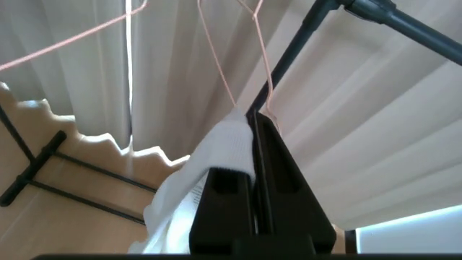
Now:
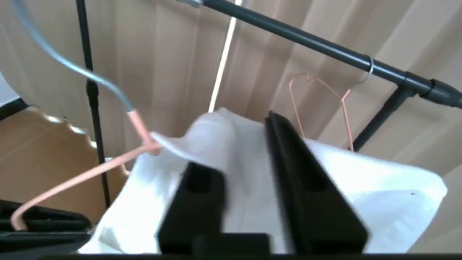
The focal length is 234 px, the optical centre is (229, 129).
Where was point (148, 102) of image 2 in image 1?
[48, 33]
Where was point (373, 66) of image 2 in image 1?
out of view
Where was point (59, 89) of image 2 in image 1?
out of view
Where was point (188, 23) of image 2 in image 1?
out of view
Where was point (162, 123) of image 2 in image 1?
[76, 60]
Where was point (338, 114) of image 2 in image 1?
[273, 43]
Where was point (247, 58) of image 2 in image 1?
out of view
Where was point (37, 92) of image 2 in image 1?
out of view
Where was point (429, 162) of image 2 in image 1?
[365, 96]
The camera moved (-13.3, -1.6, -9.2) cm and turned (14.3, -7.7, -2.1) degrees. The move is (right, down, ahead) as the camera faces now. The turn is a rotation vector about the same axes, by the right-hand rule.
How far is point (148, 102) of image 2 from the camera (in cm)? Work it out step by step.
Match in image 1: (48, 33)
Lens distortion: small
Without the rotation = (48, 33) rotated by (-14.3, 7.7, 2.1) degrees = (105, 96)
Disparity in x = 105 - 148 = -43 px
Pixels from centre = 105 - 229 = -124 px
Depth = (focal length × move right - pixels from centre × move ahead) / disparity = (234 × (-13.3) - (-124) × (-9.2)) / (-43) = (-3112.2 - 1140.8) / (-43) = -4253 / (-43) = 98.9 cm
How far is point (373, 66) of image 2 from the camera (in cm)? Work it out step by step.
Match in image 1: out of view, so can't triangulate
Depth by eye ≈ 38.8 cm
